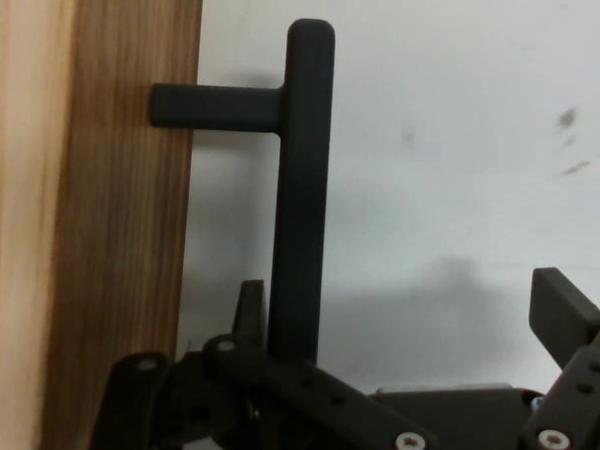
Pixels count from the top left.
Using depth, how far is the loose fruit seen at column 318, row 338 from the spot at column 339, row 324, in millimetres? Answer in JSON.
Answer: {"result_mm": null}
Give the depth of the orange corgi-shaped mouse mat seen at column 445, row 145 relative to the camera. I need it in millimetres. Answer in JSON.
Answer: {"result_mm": null}
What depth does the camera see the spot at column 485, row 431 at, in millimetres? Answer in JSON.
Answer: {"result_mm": 106}
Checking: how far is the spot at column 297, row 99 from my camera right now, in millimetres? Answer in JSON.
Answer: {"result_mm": 177}
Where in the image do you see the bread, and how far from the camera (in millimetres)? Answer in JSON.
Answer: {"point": null, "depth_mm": null}
